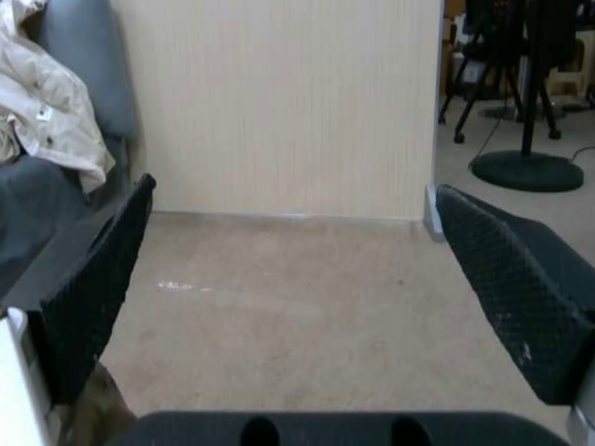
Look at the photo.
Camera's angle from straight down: 66°
